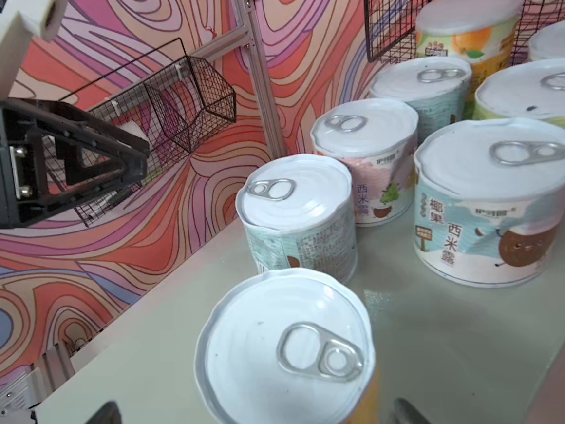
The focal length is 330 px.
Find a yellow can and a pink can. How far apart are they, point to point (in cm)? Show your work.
Yellow can: pixel (286, 375), depth ≈ 12.7 cm
Pink can: pixel (367, 133), depth ≈ 23.4 cm
Difference in the image plane ≈ 13.7 cm
Depth difference = 23.4 − 12.7 = 10.7 cm
Total distance = √(difference in the image plane² + depth difference²) = √(13.7² + 10.7²) = 17.4 cm
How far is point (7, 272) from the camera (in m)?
0.656
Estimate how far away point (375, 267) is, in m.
0.226
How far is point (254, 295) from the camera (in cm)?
15.9
